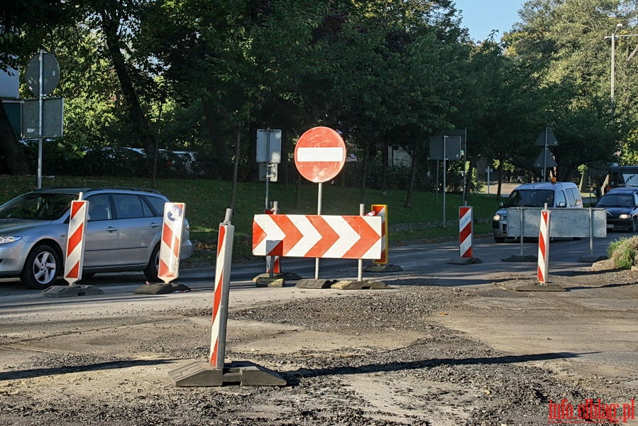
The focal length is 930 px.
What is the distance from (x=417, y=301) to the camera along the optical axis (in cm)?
1271

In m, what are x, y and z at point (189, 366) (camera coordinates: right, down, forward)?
(-0.99, 1.17, 7.15)

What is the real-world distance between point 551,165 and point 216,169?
39.7 ft

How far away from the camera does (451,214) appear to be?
133 ft

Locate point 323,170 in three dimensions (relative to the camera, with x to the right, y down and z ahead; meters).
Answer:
(0.08, -0.65, 14.16)

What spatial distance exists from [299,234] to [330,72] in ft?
49.9

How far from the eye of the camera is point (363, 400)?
6461 mm

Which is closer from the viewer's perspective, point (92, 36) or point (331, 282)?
point (331, 282)

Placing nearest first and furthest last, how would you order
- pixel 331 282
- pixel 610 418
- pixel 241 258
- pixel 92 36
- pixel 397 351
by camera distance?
pixel 610 418 < pixel 397 351 < pixel 331 282 < pixel 241 258 < pixel 92 36

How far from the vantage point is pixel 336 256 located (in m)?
13.7

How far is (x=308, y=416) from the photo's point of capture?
5980 mm

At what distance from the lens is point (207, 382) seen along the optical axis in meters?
6.81

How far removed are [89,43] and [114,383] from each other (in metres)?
24.7

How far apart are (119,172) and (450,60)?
1689cm

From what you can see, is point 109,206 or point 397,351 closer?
point 397,351

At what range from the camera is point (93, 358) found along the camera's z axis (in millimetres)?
7852

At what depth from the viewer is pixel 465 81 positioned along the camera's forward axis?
120ft

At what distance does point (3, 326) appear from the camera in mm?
9750

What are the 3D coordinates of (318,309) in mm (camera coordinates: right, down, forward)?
(-9, 1198, 11539)

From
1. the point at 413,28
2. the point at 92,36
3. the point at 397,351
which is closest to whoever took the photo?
the point at 397,351

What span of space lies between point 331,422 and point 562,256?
18.0m

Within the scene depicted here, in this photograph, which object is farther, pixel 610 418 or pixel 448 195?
pixel 448 195

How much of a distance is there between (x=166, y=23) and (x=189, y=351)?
59.7 ft
